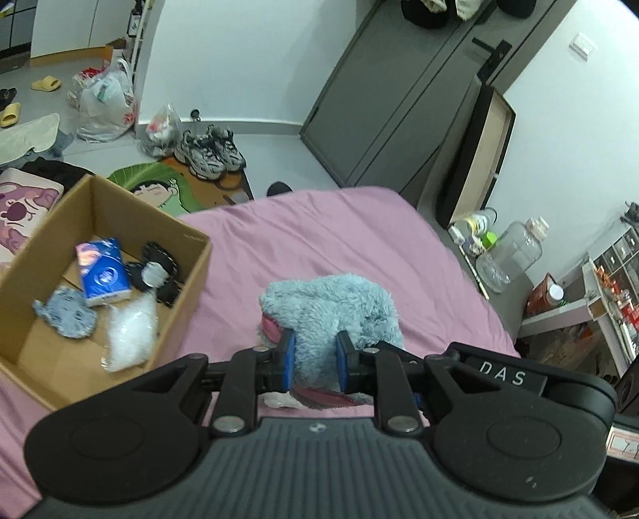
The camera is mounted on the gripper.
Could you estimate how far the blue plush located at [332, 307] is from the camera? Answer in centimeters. Roughly 14.8 centimeters
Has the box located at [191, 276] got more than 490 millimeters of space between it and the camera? No
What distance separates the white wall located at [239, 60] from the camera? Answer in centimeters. Roughly 92.8 centimeters
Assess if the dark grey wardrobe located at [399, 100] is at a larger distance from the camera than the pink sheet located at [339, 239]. Yes
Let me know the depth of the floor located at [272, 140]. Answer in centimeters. Roughly 133.1 centimeters
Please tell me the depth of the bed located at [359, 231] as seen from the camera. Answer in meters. Roughly 0.460 meters
